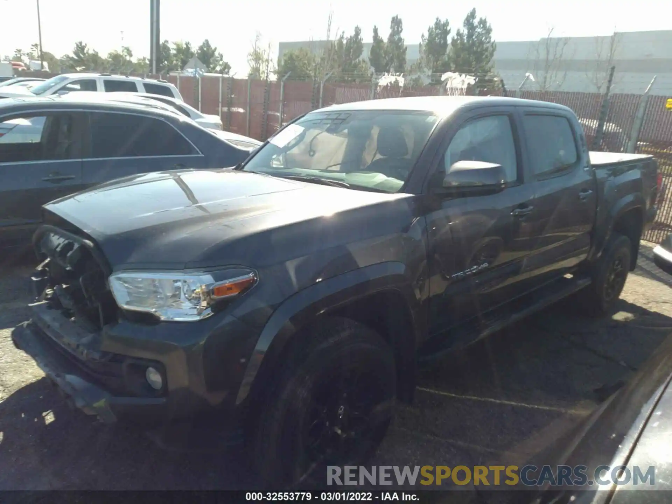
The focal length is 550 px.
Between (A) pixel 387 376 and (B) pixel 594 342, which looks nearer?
(A) pixel 387 376

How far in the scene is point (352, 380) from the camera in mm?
2619

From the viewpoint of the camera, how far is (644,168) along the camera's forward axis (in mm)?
5246

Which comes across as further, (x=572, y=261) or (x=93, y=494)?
(x=572, y=261)

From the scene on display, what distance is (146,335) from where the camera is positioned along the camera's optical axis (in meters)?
2.15

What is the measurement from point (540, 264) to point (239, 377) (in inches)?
103

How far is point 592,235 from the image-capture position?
457cm

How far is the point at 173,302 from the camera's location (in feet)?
7.06

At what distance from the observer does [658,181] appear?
570 centimetres

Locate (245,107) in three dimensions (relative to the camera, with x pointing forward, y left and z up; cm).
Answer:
(2045, 337, 537)

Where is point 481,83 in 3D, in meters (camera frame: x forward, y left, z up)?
(18.62, -4.93, 5.71)

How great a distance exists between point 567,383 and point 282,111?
15.9 meters

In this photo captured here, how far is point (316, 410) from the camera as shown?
247cm

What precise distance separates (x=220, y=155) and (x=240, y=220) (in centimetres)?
391

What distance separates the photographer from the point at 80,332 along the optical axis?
8.18ft

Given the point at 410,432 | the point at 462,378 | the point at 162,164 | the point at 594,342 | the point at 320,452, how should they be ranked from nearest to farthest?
the point at 320,452, the point at 410,432, the point at 462,378, the point at 594,342, the point at 162,164

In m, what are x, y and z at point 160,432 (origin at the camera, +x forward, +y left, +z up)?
(2.16, 0.69, -0.71)

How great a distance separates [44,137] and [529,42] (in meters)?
51.1

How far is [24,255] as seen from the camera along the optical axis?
18.8 feet

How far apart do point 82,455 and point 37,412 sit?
52 centimetres

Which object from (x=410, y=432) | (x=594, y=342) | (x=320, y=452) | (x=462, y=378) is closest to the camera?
(x=320, y=452)

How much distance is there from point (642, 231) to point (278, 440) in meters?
4.56

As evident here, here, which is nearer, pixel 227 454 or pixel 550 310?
pixel 227 454
